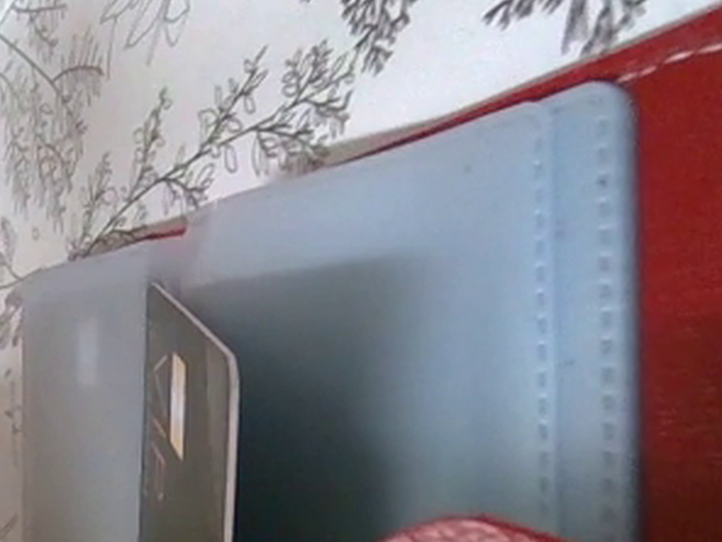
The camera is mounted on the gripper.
How far is the credit card at (189,518) from the card holder at (713,250)? Reply in plain English.
Approximately 60 millimeters.
Find the depth of the card holder at (713,250). Reply in plain English.
The camera is 70 millimeters from the card holder at (713,250).
which one closer to camera, the spot at (520,386) or the credit card at (189,518)? Reply in plain English.
Going with the spot at (520,386).
